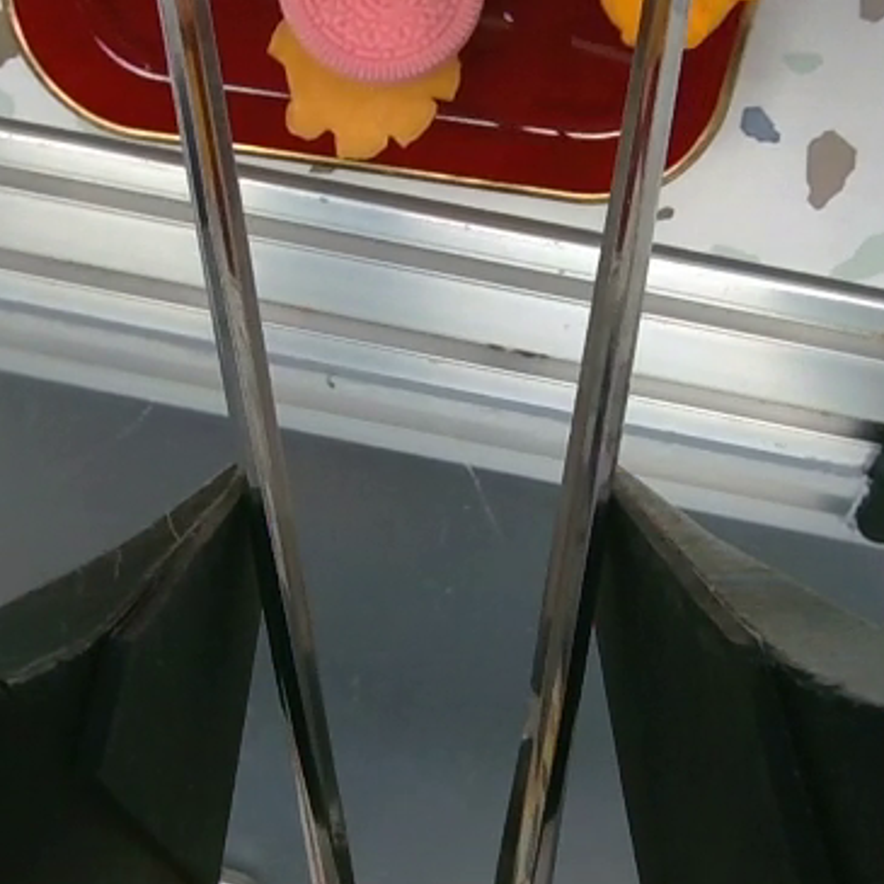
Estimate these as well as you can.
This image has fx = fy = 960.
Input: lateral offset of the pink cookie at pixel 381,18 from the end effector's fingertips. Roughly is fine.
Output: Left 10 mm
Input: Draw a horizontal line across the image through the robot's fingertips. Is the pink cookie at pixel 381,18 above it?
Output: Yes
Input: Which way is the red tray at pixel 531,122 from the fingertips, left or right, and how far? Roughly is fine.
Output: Right 25 mm
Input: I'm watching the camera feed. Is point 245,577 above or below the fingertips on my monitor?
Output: Below
